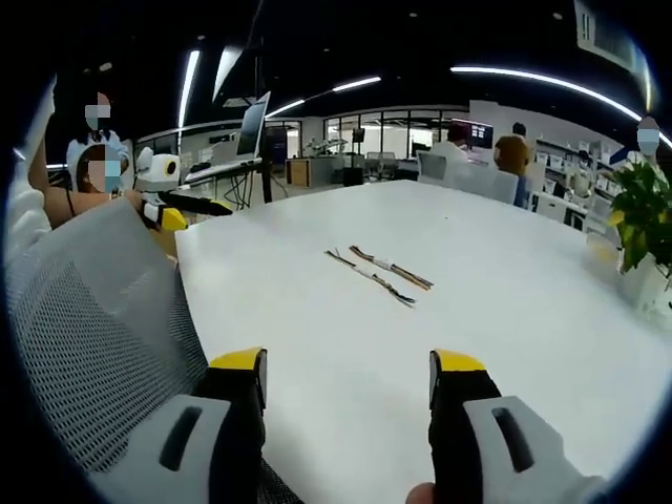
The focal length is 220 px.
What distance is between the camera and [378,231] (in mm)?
457

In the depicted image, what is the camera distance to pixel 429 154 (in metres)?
2.19

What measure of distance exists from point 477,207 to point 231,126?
249.02 inches

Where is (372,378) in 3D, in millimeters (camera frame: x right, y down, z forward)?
(24, 102, 164)

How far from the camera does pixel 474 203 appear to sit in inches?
30.00

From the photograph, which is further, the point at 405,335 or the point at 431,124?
the point at 431,124

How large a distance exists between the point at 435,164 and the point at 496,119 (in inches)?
153.07

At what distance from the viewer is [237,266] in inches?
12.99

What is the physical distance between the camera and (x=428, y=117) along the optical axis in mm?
4783

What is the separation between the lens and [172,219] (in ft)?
0.86

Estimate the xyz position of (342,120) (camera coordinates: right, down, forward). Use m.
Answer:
(-0.032, -4.003, 5.657)

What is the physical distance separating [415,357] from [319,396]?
0.09m

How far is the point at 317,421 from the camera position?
0.13 metres

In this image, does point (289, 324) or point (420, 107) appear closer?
point (289, 324)

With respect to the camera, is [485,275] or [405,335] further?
[485,275]

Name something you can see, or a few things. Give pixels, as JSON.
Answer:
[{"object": "potted plant", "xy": [643, 226]}]

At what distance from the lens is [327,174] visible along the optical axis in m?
5.01

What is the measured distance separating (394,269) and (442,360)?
0.23 meters
